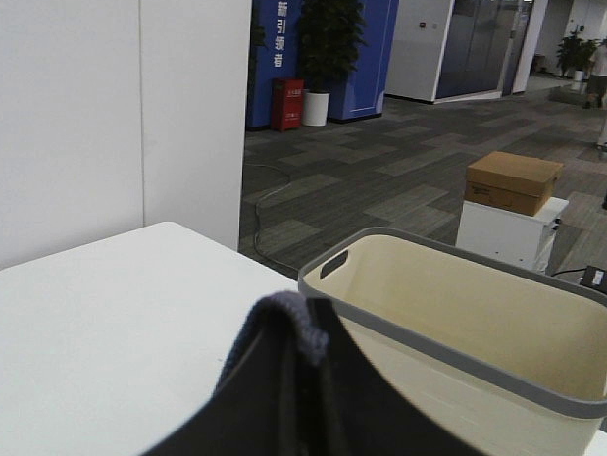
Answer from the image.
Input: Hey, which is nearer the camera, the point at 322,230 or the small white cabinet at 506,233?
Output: Between the point at 322,230 and the small white cabinet at 506,233, the one that comes first in depth is the small white cabinet at 506,233.
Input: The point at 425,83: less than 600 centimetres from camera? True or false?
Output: false
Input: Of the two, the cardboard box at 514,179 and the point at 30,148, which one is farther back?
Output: Of the cardboard box at 514,179 and the point at 30,148, the one farther from the camera is the cardboard box at 514,179.
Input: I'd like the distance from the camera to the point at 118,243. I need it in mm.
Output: The distance between the lens and the point at 118,243 is 1100 millimetres.
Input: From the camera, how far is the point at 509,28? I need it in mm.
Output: Looking through the camera, the point at 509,28 is about 7368 millimetres away.
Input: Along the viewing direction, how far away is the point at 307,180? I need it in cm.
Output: The camera sees the point at 307,180 at a depth of 391.0 centimetres.
